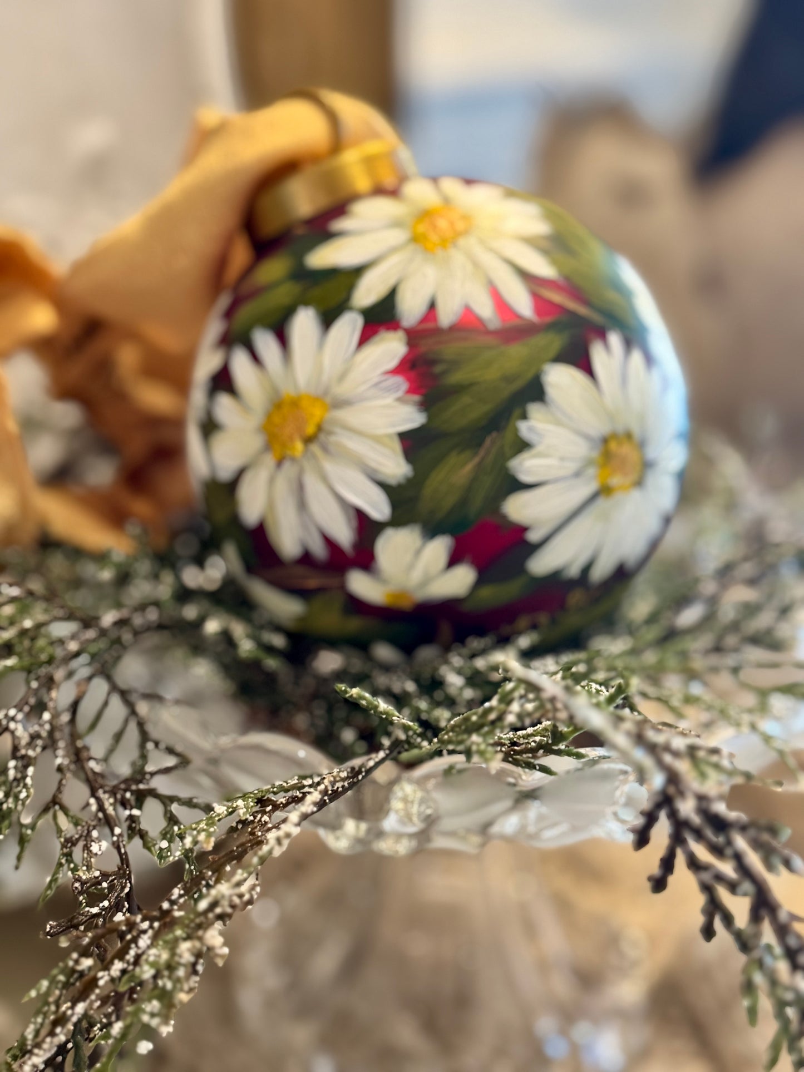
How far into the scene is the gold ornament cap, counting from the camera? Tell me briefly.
About 0.197 metres.
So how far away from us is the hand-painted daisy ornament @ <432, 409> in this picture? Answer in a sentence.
The camera is 0.171 metres from the hand-painted daisy ornament @ <432, 409>.
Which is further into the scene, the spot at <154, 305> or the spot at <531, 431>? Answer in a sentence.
The farther one is the spot at <154, 305>.
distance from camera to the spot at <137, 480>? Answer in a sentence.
The depth is 0.253 metres.
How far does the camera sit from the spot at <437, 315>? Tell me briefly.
About 0.173 metres from the camera.
